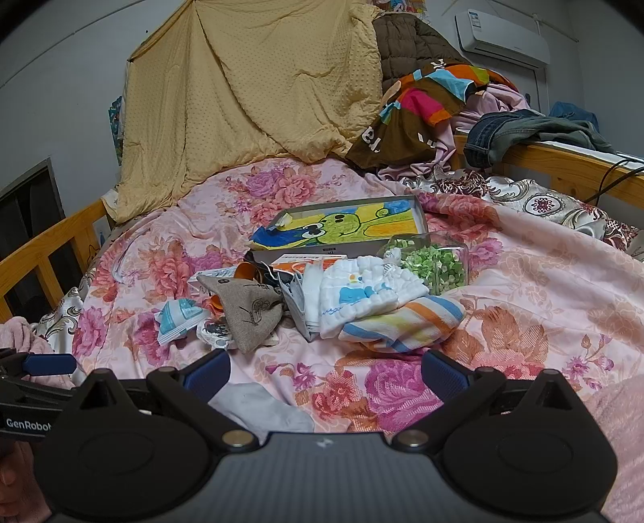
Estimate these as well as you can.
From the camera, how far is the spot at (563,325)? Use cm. ~26.9 centimetres
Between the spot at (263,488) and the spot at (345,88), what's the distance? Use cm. ~122.1 centimetres
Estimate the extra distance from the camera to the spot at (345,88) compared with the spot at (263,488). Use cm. ~94.2 centimetres
